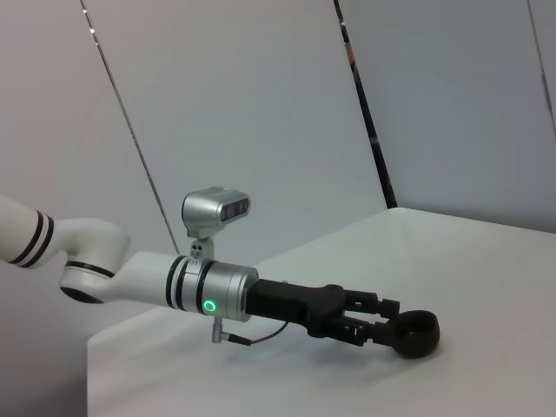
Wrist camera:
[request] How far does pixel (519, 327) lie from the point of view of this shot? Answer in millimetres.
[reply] Approximately 502 millimetres.
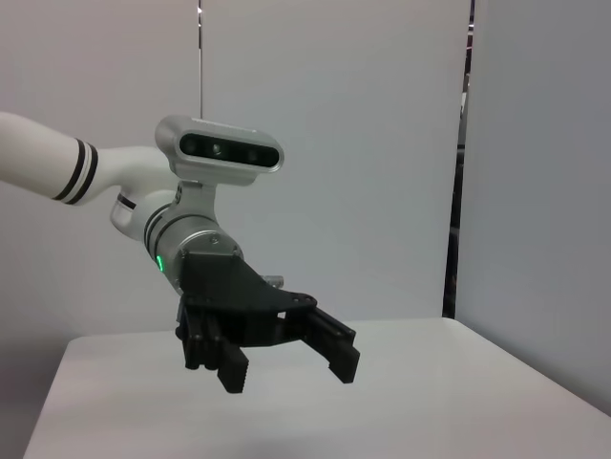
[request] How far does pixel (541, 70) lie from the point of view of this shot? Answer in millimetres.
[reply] Approximately 750 millimetres.
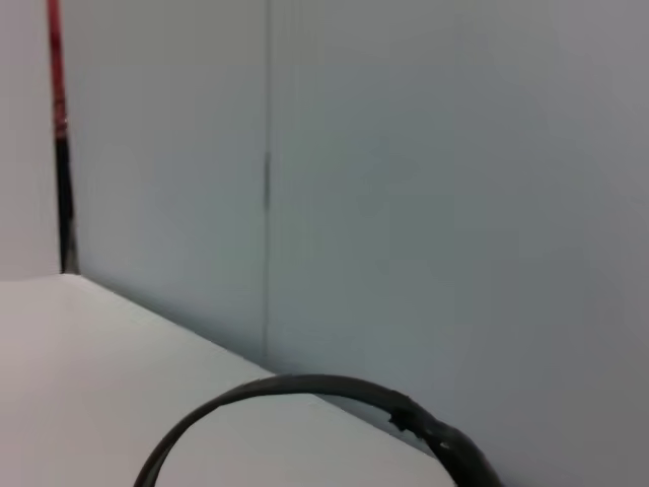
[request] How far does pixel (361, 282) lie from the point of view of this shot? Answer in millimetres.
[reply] Approximately 513 millimetres.
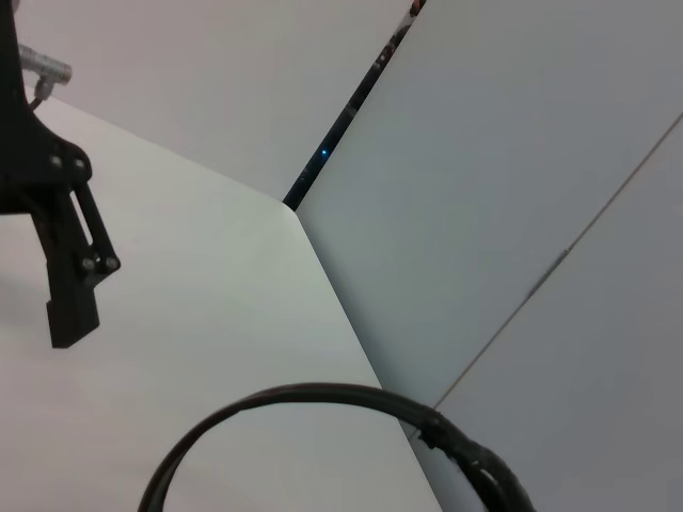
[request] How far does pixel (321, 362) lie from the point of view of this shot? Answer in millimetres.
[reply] Approximately 564 millimetres.
